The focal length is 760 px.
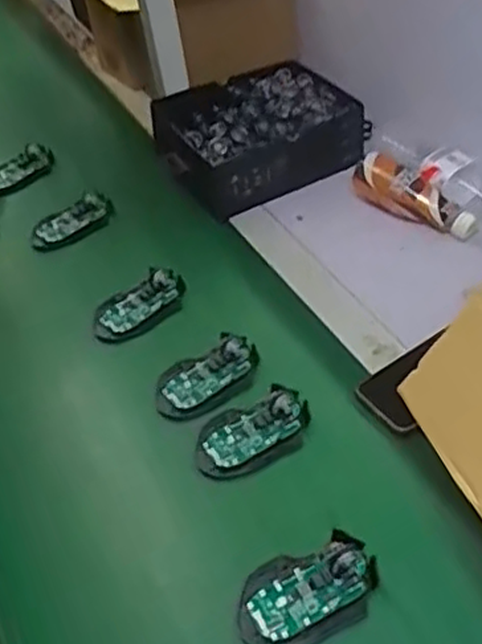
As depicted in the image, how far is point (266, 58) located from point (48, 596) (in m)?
0.838

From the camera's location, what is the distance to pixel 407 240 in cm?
89.0

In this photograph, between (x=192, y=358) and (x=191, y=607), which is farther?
(x=192, y=358)

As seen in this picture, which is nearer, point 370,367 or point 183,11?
point 370,367

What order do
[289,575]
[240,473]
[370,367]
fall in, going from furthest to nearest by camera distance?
[370,367] → [240,473] → [289,575]

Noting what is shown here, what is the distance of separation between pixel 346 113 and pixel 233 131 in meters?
0.156

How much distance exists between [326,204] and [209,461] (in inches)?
15.62

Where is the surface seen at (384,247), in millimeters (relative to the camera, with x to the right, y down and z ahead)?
(171, -89, 893)

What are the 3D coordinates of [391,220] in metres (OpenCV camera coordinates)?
(0.183, -0.123, 0.909)

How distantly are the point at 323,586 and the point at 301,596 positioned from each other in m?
0.019

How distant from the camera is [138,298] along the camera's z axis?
0.869 m

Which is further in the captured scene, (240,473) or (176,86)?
(176,86)

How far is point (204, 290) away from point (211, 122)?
28.7 centimetres

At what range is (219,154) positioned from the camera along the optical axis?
1.012 m

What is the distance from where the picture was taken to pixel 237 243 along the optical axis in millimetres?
945

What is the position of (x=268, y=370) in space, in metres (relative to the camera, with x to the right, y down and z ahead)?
(0.028, 0.049, 0.775)

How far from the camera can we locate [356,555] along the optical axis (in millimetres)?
607

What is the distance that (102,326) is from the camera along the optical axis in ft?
2.803

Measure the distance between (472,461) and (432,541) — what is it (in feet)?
0.598

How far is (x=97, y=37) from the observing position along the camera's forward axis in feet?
4.062

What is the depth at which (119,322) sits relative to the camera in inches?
33.57

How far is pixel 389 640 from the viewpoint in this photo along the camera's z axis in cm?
64.6

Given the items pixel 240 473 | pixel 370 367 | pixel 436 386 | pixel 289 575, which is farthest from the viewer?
pixel 370 367
